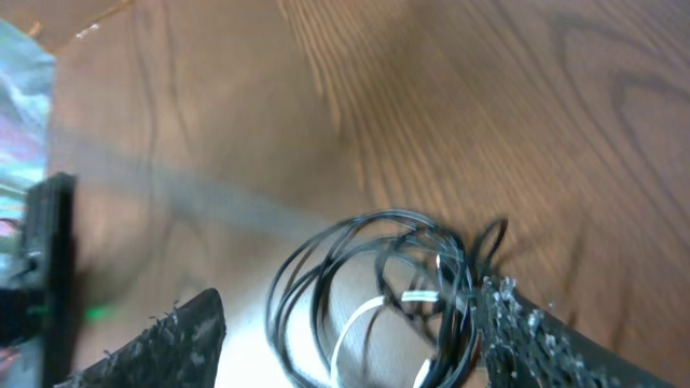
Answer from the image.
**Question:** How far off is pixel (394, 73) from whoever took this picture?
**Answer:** Somewhere near 39.6 cm.

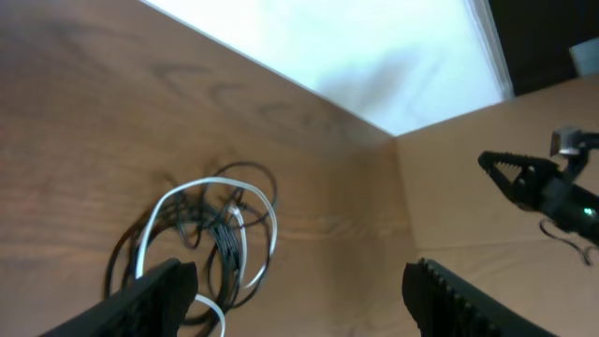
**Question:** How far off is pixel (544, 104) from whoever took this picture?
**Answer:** Somewhere near 87.3 cm.

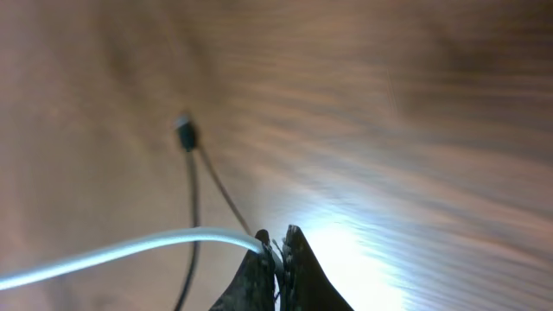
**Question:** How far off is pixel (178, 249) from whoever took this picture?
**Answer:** Somewhere near 26.1 cm.

